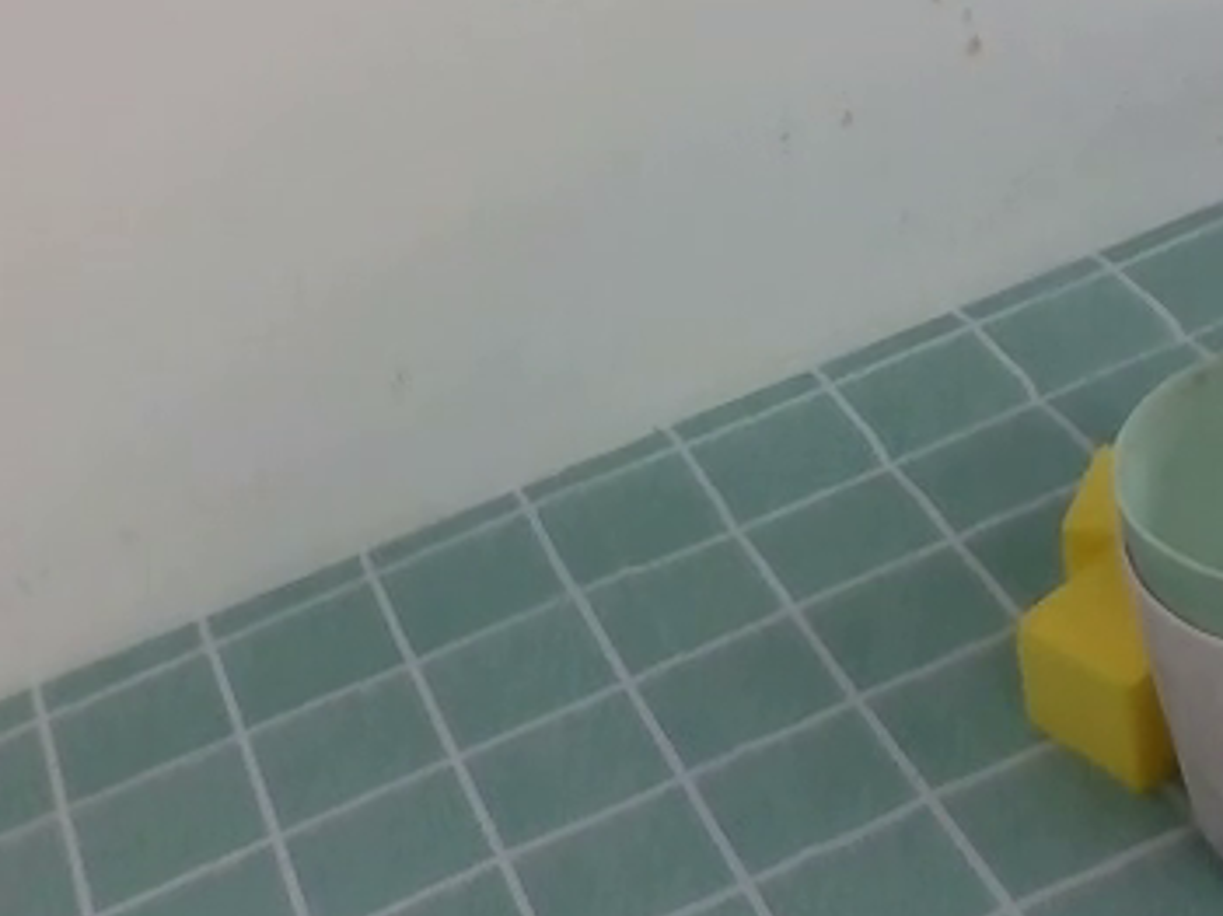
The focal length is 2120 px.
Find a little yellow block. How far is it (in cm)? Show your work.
Pixel: (1088, 687)
Edges: (1062, 589), (1112, 774)
Span in pixels = sqrt((1112 - 1062)^2 + (774 - 589)^2) = 192 px
Physical span ≈ 4.6 cm
Depth = focal length * physical span / span in pixels = 2120 * 4.6 / 192 = 50.8 cm
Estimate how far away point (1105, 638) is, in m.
0.494
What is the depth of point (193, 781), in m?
0.578
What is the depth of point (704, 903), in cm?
50.6
